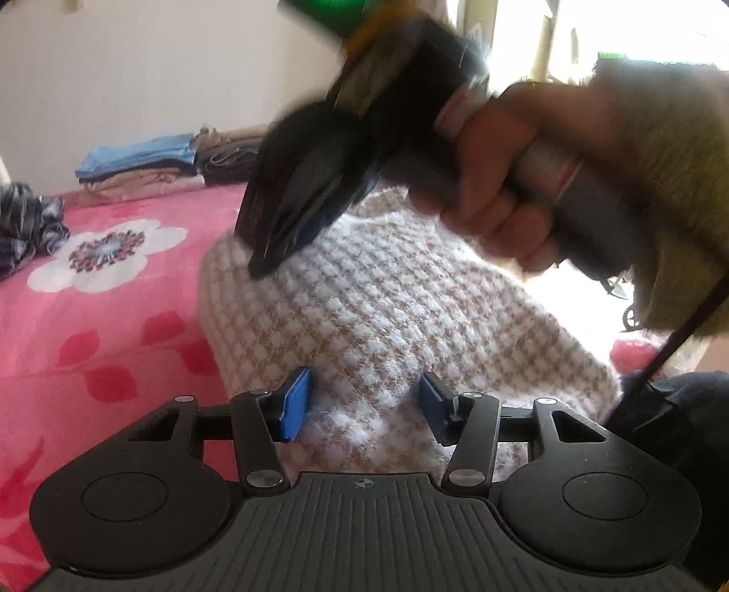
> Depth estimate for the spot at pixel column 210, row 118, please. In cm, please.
roughly 129 cm
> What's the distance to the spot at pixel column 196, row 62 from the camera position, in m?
roughly 1.11 m
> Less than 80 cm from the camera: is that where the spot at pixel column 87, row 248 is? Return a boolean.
true
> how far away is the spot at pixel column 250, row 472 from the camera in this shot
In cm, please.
roughly 6 cm
